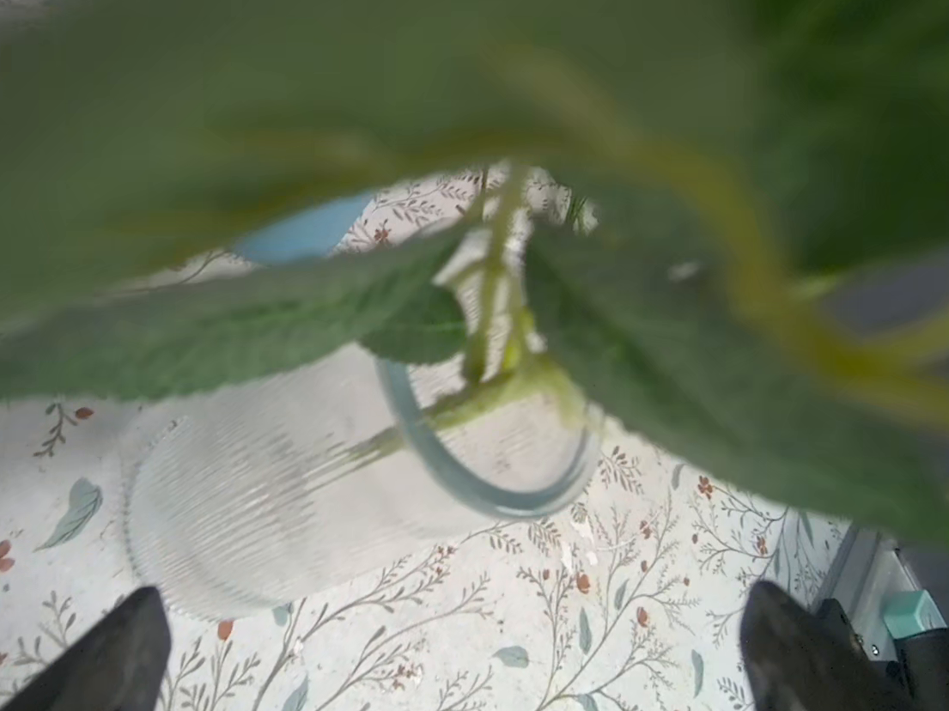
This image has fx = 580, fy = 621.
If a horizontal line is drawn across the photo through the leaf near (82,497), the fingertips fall below it.
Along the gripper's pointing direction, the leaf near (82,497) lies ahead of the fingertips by 11.8 cm.
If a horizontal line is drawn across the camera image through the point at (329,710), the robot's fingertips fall above it.
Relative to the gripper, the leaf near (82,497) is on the left.
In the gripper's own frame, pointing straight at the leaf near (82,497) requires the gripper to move down.
